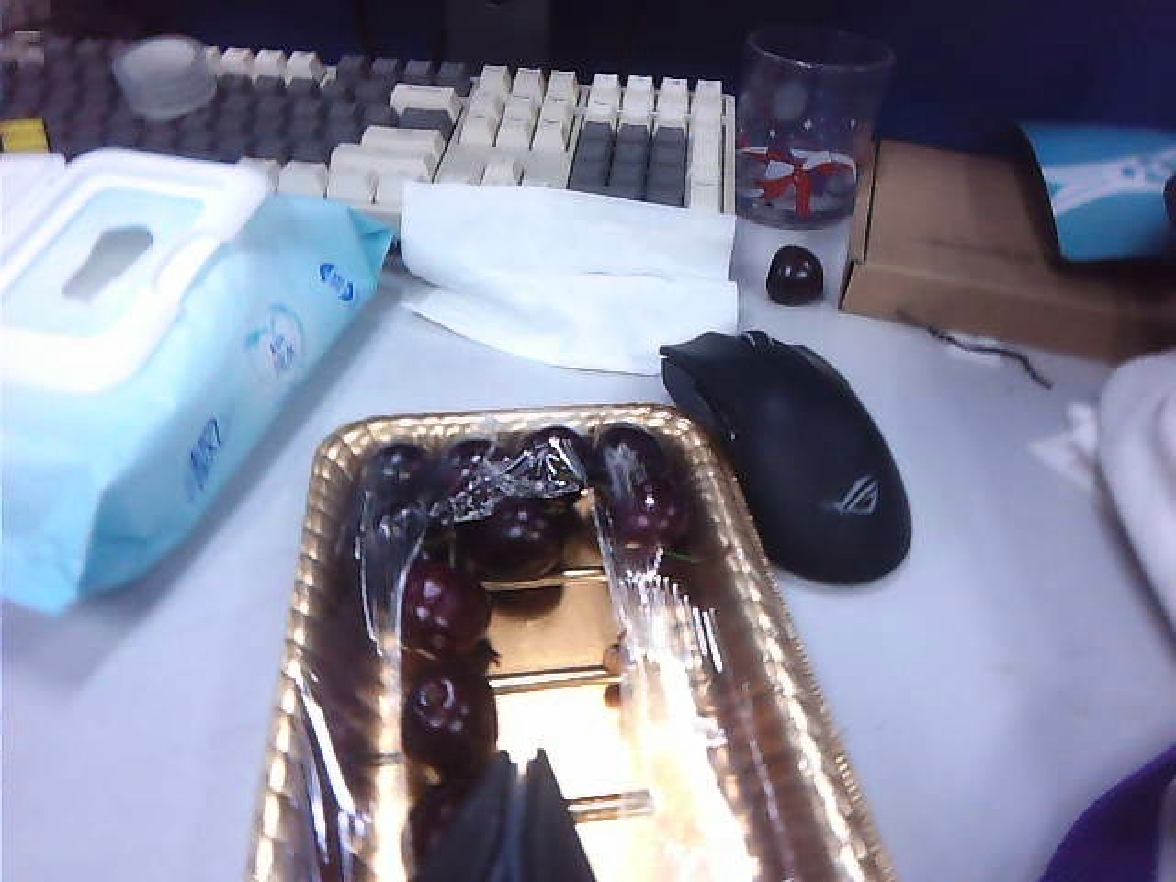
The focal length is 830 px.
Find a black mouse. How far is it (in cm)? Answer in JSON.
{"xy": [800, 458], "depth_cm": 28.3}
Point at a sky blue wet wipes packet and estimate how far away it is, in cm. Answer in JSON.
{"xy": [177, 377], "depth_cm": 26.6}
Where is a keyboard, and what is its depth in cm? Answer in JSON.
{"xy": [554, 131], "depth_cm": 44.0}
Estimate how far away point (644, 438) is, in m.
0.29
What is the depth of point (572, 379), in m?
0.36
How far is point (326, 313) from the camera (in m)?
0.33
